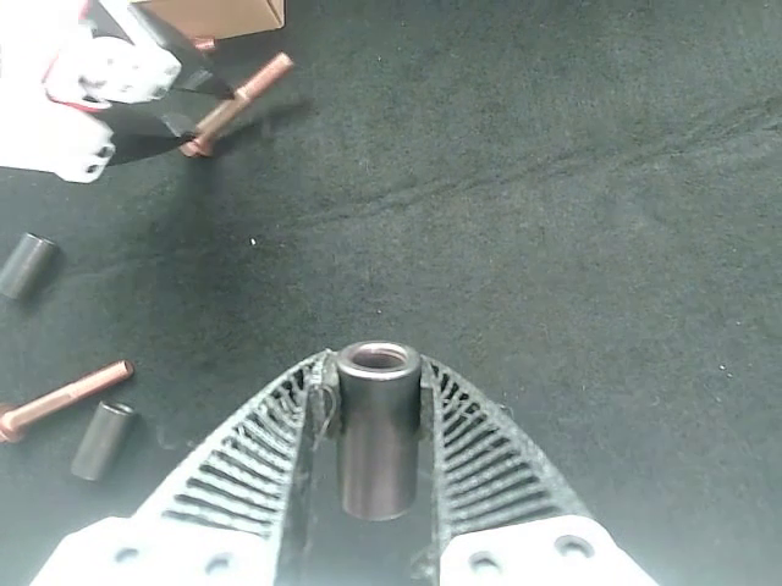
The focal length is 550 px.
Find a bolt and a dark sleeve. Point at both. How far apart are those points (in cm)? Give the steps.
Bolt: at (67, 396), depth ≈ 26.7 cm
Dark sleeve: at (376, 427), depth ≈ 12.4 cm
Gap in the image plane ≈ 15.8 cm
Depth gap = 26.7 - 12.4 = 14.3 cm
Straight-line distance = √(gap in the image plane² + depth gap²) = √(15.8² + 14.3²) = 21.3 cm
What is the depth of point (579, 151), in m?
0.261
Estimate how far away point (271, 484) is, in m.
0.091
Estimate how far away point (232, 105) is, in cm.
29.3
